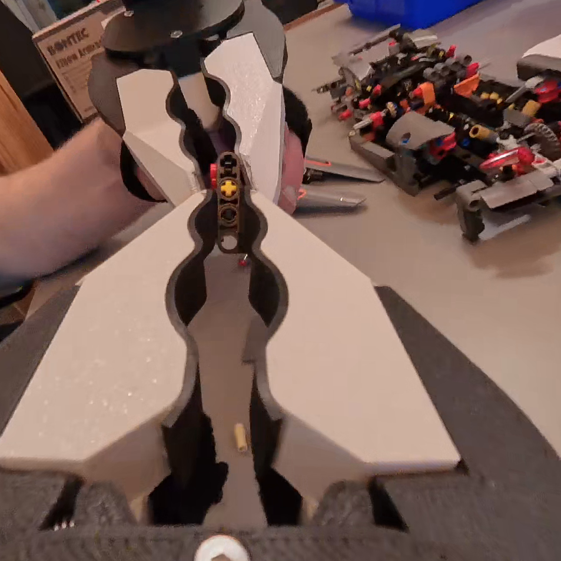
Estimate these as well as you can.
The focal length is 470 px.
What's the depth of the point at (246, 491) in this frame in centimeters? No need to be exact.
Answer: 22 centimetres
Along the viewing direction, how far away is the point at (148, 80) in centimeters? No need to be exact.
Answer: 20 centimetres
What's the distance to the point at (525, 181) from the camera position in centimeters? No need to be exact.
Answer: 26 centimetres
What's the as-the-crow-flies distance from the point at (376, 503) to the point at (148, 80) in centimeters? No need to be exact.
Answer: 19 centimetres
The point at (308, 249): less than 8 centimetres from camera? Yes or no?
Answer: no
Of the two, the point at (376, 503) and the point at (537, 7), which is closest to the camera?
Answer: the point at (376, 503)
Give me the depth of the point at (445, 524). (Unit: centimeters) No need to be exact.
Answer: 6 centimetres
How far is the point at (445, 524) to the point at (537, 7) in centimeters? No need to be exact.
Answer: 56 centimetres
